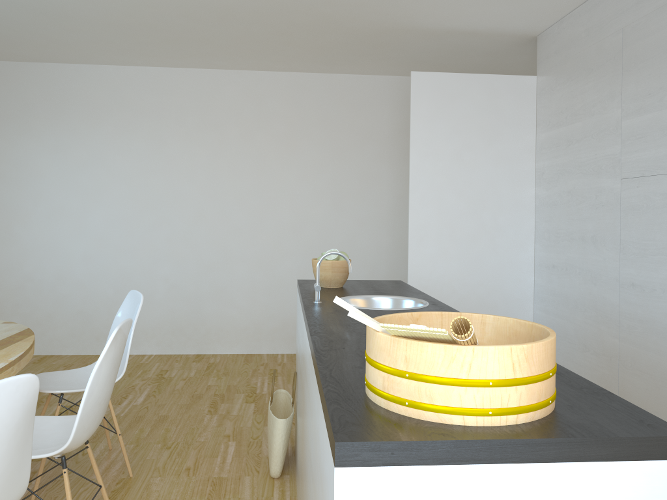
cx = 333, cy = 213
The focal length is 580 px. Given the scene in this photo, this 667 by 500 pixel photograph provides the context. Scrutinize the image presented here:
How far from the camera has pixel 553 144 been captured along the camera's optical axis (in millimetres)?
4059

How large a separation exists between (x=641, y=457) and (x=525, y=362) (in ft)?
0.76

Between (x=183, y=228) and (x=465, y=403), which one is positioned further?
(x=183, y=228)

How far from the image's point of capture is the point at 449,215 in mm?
4273

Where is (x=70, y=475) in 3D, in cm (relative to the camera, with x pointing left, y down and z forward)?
(131, 131, 287)

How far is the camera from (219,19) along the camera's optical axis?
4085 millimetres

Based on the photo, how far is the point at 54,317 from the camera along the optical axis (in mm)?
5327

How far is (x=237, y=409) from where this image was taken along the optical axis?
3.91m

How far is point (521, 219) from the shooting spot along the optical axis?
432 centimetres

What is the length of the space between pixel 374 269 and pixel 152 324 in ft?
7.10

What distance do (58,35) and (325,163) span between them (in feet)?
8.19

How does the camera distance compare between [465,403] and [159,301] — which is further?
[159,301]

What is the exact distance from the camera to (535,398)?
1.02 m

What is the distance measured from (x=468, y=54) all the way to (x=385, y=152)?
4.05ft

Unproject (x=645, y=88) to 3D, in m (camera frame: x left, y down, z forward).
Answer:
(-1.64, -0.66, 3.03)

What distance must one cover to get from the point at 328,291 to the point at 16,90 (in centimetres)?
413

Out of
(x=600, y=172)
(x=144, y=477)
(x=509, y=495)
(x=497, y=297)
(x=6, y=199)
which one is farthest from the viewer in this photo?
(x=6, y=199)

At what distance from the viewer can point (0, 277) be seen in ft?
17.4

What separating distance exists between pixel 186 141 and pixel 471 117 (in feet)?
8.79

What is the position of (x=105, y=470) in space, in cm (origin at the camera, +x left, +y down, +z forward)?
(116, 131, 294)

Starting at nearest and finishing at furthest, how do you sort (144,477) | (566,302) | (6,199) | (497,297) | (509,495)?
(509,495) → (144,477) → (566,302) → (497,297) → (6,199)

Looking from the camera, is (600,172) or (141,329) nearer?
(600,172)

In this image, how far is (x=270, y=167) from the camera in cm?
551
